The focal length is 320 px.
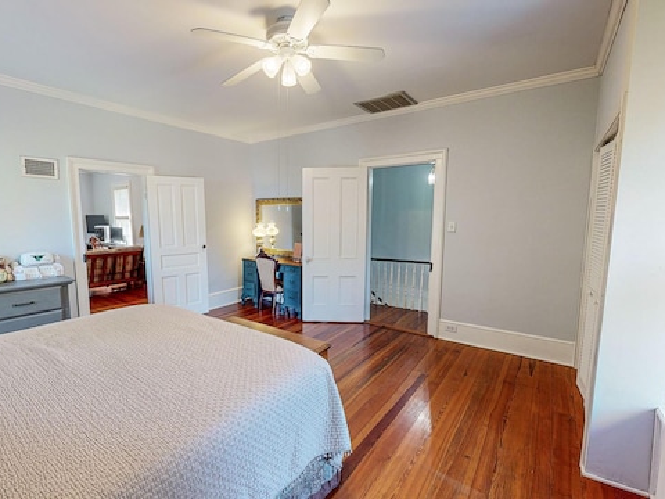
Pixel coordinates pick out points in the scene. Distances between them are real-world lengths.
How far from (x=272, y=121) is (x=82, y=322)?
3110 millimetres

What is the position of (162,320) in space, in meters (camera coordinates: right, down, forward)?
(-1.05, 0.44, 1.81)

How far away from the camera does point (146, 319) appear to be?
71.6 inches

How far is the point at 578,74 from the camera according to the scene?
2.87 meters

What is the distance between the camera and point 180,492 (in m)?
0.81

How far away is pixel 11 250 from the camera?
2478 millimetres

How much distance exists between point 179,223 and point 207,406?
3283 millimetres

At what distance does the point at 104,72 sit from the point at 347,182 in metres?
2.63

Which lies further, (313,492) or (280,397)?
(313,492)

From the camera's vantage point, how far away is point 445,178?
3486mm

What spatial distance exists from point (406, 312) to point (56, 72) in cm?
467

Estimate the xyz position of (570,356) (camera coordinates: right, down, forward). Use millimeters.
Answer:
(2031, 942, 3085)

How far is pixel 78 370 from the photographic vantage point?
3.85 ft

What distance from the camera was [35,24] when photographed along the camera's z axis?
1.72 metres

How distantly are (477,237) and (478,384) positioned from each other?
1.41 meters

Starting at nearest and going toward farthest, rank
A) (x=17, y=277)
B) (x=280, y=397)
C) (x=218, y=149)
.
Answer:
(x=280, y=397) → (x=17, y=277) → (x=218, y=149)

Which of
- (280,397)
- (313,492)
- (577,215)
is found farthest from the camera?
(577,215)

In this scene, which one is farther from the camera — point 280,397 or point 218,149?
point 218,149

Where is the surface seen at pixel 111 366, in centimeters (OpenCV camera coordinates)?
(-95, 50, 123)

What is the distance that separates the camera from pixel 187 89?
2.82 m

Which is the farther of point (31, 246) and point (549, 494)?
point (31, 246)

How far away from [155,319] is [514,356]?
3.18 meters

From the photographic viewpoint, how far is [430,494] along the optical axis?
5.38ft
